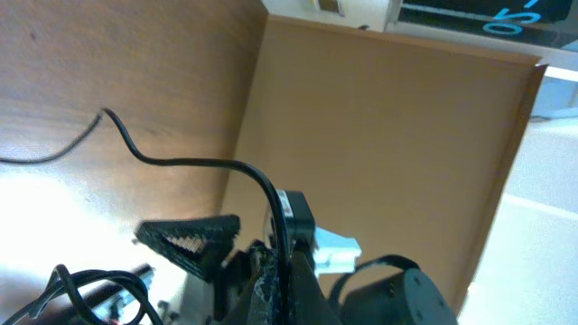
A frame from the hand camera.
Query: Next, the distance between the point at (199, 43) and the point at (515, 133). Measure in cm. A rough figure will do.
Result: 82 cm.
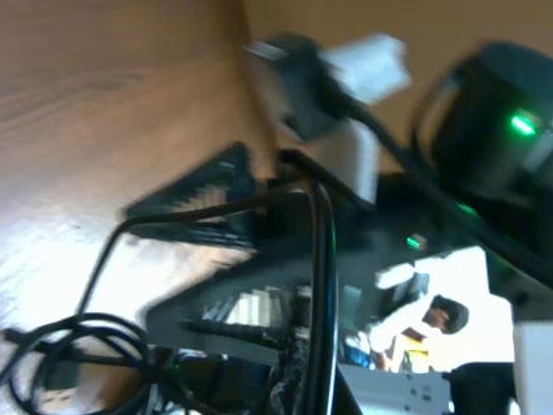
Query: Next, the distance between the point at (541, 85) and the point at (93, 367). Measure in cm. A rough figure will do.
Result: 48 cm.
